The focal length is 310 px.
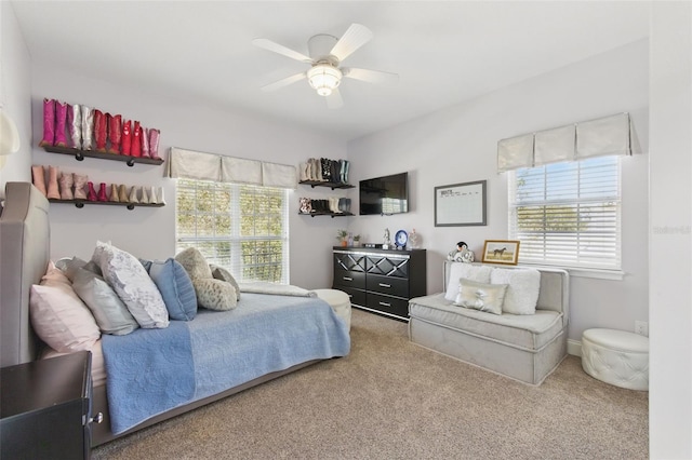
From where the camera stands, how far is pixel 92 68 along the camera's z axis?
9.89 feet

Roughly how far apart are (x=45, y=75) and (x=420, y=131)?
162 inches

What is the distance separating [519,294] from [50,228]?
440 centimetres

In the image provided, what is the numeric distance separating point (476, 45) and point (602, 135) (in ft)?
4.54

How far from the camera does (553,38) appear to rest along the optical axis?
8.32 feet

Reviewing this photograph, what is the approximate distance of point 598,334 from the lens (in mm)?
2531

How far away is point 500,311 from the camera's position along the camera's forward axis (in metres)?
2.76

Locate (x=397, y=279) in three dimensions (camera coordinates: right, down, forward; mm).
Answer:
(686, 657, 4117)

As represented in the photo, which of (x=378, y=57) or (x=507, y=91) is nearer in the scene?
(x=378, y=57)

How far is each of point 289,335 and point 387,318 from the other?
2.05m

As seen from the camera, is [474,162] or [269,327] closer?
[269,327]

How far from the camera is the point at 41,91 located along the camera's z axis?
2896mm

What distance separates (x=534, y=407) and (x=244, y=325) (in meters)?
2.06

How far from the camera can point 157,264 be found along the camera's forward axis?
2.23m

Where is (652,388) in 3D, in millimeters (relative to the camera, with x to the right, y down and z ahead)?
(891, 460, 896)

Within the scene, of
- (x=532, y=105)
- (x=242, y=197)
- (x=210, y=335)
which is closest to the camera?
(x=210, y=335)

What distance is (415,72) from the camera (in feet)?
10.2

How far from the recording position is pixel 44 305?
1.55 metres

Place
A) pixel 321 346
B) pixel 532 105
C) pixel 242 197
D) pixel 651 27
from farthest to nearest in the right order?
pixel 242 197
pixel 532 105
pixel 321 346
pixel 651 27

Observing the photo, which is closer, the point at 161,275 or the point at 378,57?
the point at 161,275

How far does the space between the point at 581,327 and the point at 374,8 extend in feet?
10.8

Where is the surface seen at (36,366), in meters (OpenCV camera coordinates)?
(-1.27, 0.56, 1.26)

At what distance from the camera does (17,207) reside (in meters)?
1.56
